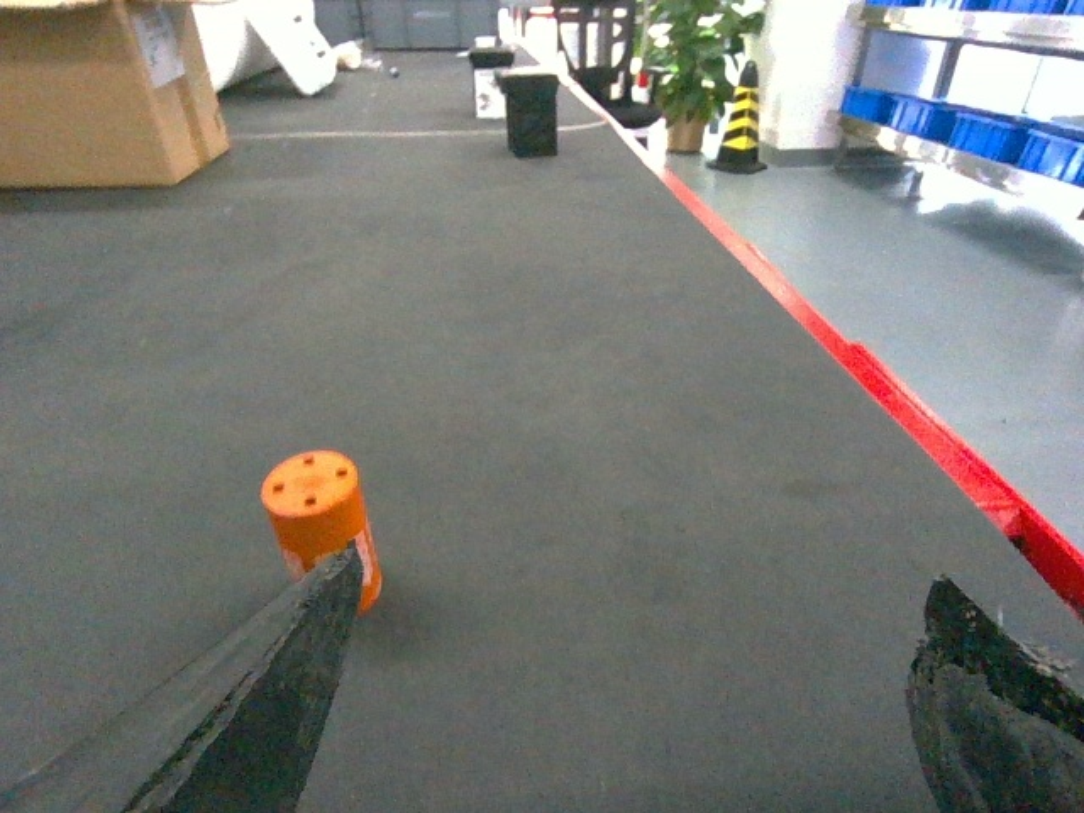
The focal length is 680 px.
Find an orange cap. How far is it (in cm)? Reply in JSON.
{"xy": [319, 517], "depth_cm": 31.3}
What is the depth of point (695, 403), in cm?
53.8
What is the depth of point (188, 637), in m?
0.35
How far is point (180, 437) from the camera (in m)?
0.49
